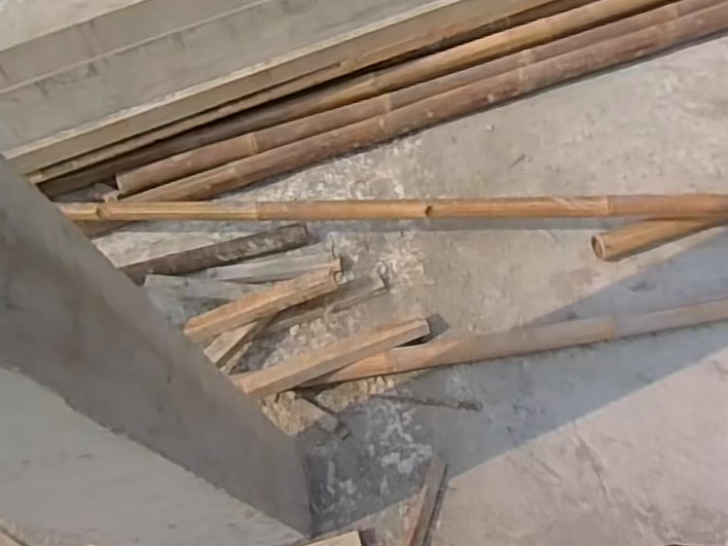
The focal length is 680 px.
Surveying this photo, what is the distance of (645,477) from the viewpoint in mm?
1462

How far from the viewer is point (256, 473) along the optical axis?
1.211 metres

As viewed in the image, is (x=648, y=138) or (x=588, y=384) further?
(x=648, y=138)

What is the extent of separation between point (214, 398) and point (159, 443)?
0.254 m

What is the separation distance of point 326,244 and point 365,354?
0.407 meters

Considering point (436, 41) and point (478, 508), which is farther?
point (436, 41)

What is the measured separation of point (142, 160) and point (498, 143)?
104.7cm

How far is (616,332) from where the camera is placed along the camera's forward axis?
5.285 feet

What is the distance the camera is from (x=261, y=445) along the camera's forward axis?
1.282m

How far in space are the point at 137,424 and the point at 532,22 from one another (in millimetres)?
1831

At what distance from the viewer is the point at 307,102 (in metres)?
2.117

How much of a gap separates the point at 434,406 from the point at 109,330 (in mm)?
997

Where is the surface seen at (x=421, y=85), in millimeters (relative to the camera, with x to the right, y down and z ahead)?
(173, -551, 2064)

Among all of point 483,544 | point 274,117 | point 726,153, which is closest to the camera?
point 483,544

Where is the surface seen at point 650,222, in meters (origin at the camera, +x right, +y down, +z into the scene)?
(0.717, -0.125, 1.679)

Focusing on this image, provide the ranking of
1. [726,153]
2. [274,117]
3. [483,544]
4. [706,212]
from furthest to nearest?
[274,117] > [726,153] > [706,212] > [483,544]

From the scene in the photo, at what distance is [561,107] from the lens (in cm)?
201.8

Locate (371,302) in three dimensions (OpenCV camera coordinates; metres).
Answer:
(0.023, 0.082, 1.811)

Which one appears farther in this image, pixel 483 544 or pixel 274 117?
pixel 274 117

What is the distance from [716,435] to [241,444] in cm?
107.5

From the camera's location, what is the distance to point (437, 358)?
1.668 meters

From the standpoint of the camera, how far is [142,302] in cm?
88.3

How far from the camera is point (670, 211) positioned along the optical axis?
165.8 cm
